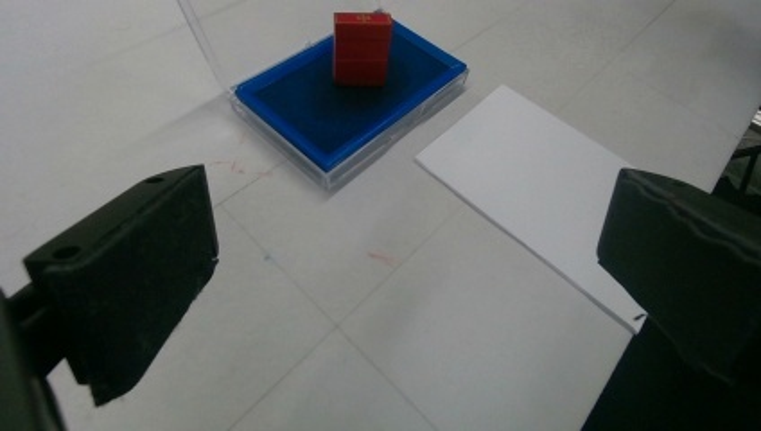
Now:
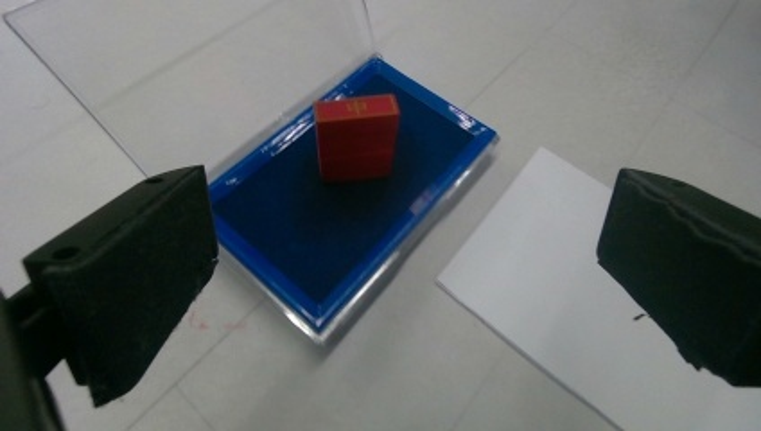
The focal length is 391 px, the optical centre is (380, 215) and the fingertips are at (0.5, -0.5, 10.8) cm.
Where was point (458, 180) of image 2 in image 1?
[435, 93]
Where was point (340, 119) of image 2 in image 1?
[351, 23]
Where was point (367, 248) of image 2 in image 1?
[364, 126]
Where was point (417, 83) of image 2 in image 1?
[410, 30]
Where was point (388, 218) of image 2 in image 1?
[380, 110]
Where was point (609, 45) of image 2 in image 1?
[565, 24]
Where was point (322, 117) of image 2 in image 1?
[338, 20]
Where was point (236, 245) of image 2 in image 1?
[271, 117]
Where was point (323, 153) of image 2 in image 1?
[337, 55]
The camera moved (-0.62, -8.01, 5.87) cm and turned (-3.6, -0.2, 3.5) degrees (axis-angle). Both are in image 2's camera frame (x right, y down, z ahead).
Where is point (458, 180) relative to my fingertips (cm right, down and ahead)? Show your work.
Match in image 1: (435, 93)
Lens distortion: small
Without the rotation = (435, 93) rotated by (3.6, 0.2, -3.5) degrees = (429, 62)
Parallax in y = 62 - 180 = -118 px
Pixels from centre = 62 - 215 = -153 px
Depth = (focal length · move down - pixels from centre · move ahead) / parallax = (391 · (-8.01) - (-153) · 5.87) / (-118) = (-3131.91 - (-898.11)) / (-118) = -2233.8 / (-118) = 18.9 cm
Right of the camera = (x - centre x) · depth / focal length = (458 - 380) · 18.9 / 391 = 3.8 cm
Down from the camera = (y - centre y) · depth / focal length = (180 - 215) · 18.9 / 391 = -1.7 cm
From the fingertips = (right, down, depth) - fingertips = (3.8, -1.7, 18.9) - (0.5, -0.5, 10.8) = (3.3, -1.2, 8.1) cm
Is that point where the fingertips would close? no
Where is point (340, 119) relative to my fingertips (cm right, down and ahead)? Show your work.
Match in image 1: (351, 23)
Lens distortion: small
Without the rotation = (351, 23) rotated by (3.6, 0.2, -3.5) degrees = (339, -6)
Parallax in y = -6 - 119 = -125 px
Pixels from centre = -6 - 215 = -221 px
Depth = (focal length · move down - pixels from centre · move ahead) / parallax = (391 · (-8.01) - (-221) · 5.87) / (-125) = (-3131.91 - (-1297.27)) / (-125) = -1834.64 / (-125) = 14.7 cm
Right of the camera = (x - centre x) · depth / focal length = (340 - 380) · 14.7 / 391 = -1.5 cm
Down from the camera = (y - centre y) · depth / focal length = (119 - 215) · 14.7 / 391 = -3.6 cm
From the fingertips = (right, down, depth) - fingertips = (-1.5, -3.6, 14.7) - (0.5, -0.5, 10.8) = (-2.0, -3.1, 3.9) cm
Is that point where the fingertips would close? no
